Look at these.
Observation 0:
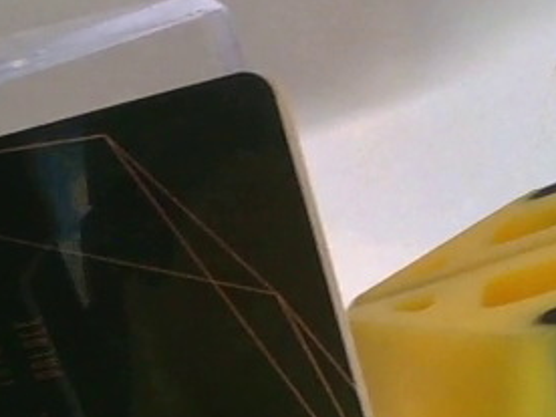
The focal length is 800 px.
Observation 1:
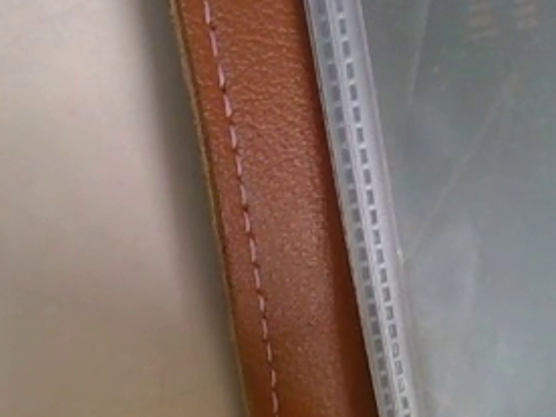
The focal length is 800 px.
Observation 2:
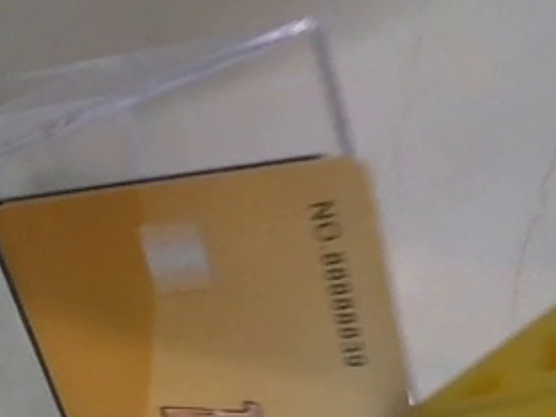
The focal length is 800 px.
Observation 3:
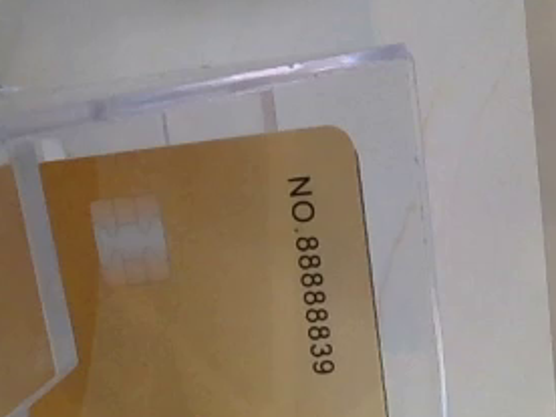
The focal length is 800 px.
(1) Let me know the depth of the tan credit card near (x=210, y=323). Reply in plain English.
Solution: Seen from the camera, the tan credit card near (x=210, y=323) lies at a depth of 9.0 centimeters.
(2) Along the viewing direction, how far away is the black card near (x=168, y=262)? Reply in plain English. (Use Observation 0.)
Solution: From the lens, the black card near (x=168, y=262) is about 8.1 centimeters away.
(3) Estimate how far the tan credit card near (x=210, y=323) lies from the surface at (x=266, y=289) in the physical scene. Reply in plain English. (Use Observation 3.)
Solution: As the crow flies, the surface at (x=266, y=289) to the tan credit card near (x=210, y=323) is 0.8 centimeters.
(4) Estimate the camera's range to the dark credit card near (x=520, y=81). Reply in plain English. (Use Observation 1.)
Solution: From where the picture was taken, the dark credit card near (x=520, y=81) is about 8.7 centimeters away.
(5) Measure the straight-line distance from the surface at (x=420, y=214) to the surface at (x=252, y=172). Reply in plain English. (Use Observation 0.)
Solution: Measured point to point, the surface at (x=420, y=214) and the surface at (x=252, y=172) are 11.9 centimeters apart.
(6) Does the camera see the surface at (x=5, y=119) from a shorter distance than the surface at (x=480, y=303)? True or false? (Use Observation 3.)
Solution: True.
